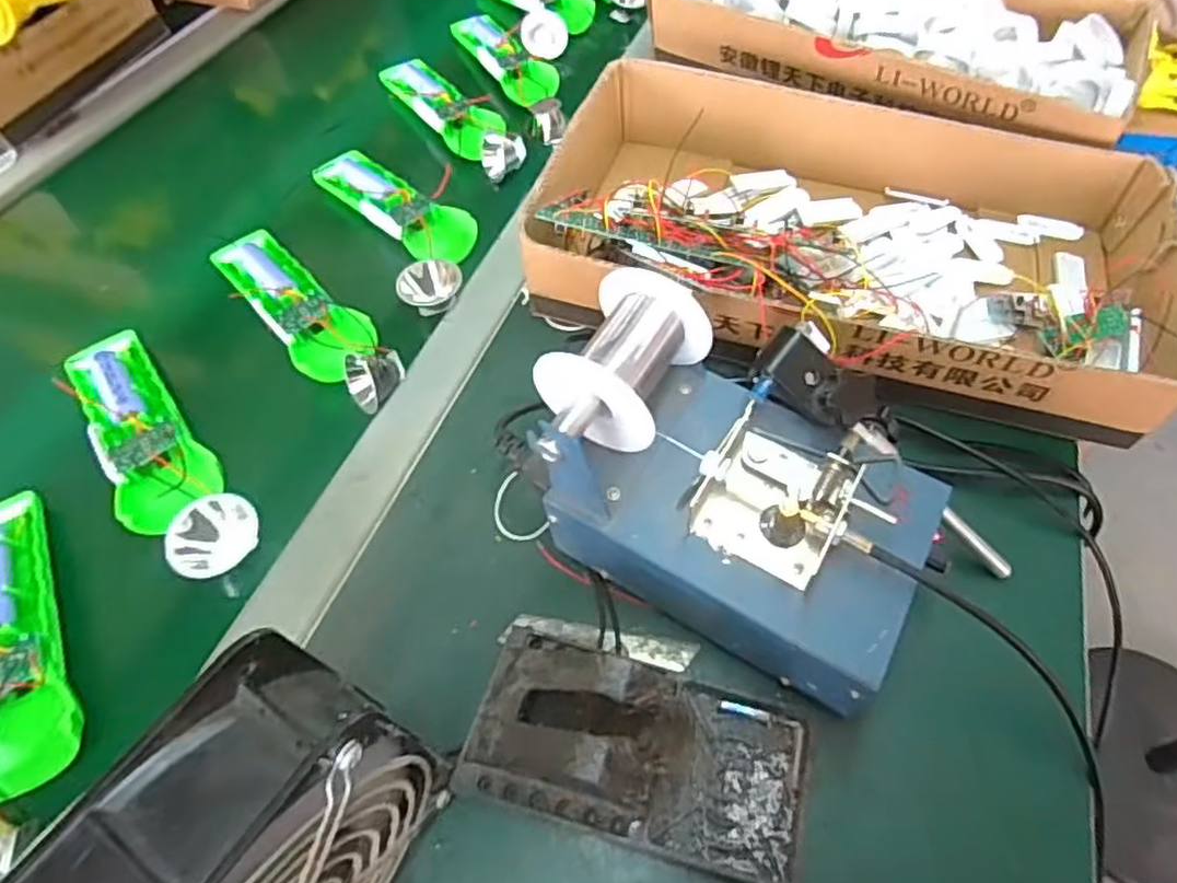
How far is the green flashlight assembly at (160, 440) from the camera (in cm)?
42.2
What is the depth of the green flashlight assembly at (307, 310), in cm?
49.2
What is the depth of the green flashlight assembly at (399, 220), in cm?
55.5
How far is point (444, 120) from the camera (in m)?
0.628
